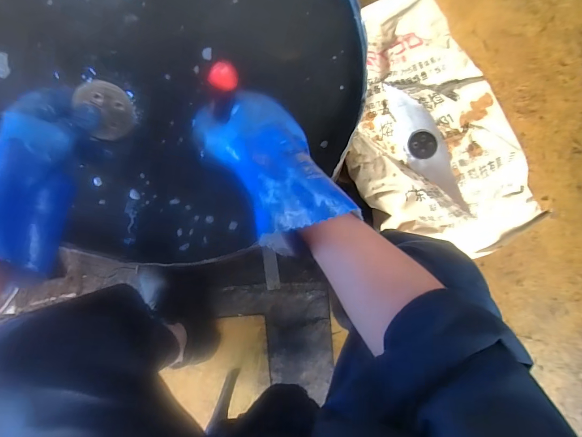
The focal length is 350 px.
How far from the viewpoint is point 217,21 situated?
50.1 cm

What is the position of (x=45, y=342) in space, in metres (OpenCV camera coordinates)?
(-0.266, 0.135, 0.398)

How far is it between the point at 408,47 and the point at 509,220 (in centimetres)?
43.1

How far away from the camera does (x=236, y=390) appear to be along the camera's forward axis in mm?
793

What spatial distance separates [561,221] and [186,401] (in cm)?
94.3

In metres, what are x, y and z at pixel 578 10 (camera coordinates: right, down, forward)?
(0.731, -0.528, 0.822)

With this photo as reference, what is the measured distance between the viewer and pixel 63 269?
2.627 feet

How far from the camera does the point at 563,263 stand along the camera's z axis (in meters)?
0.754

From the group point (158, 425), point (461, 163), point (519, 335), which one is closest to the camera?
point (158, 425)

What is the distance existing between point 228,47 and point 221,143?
24.1 centimetres

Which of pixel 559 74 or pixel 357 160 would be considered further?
pixel 559 74

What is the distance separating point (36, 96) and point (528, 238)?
915mm

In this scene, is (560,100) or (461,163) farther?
(560,100)

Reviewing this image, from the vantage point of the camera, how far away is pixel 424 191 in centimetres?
65.5

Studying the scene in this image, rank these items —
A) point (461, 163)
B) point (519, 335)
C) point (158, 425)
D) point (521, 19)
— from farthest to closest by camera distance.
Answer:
point (521, 19)
point (519, 335)
point (461, 163)
point (158, 425)

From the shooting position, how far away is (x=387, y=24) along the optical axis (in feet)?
2.543

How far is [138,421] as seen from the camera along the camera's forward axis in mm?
442

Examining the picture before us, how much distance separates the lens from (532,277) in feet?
2.492

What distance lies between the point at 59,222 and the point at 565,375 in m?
0.964

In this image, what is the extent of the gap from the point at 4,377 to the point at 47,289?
1.469 ft

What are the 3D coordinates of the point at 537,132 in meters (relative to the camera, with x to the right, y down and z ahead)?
(0.589, -0.204, 0.785)

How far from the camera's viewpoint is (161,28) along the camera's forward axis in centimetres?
50.5
